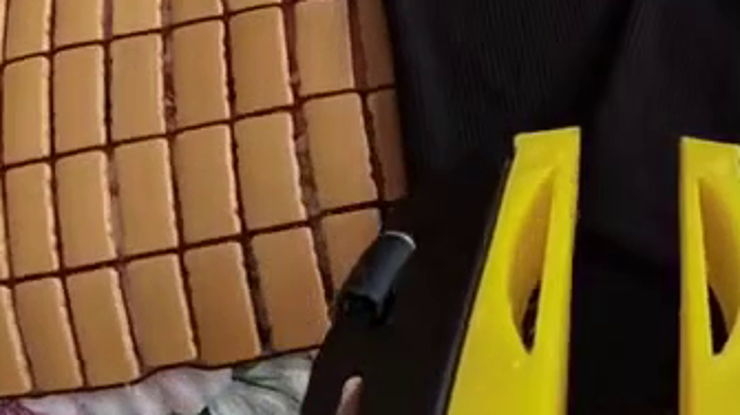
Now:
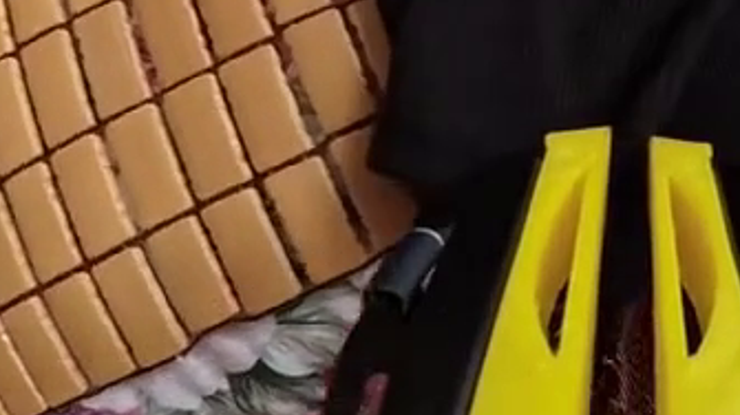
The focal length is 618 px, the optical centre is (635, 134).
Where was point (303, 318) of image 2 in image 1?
[257, 380]
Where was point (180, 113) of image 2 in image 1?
[188, 155]
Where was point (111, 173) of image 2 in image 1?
[109, 192]
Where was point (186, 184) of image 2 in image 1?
[176, 223]
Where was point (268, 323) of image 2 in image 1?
[223, 376]
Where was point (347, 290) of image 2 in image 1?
[309, 364]
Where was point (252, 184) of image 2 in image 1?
[239, 239]
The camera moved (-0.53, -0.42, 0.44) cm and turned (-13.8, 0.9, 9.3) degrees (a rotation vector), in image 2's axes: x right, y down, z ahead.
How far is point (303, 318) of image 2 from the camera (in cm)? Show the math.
In image 1: (257, 380)
Lens distortion: too large to triangulate
Estimated depth ≈ 19.7 cm
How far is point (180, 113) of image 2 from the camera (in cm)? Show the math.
In image 1: (188, 155)
Lens distortion: too large to triangulate
Estimated depth ≈ 18.1 cm
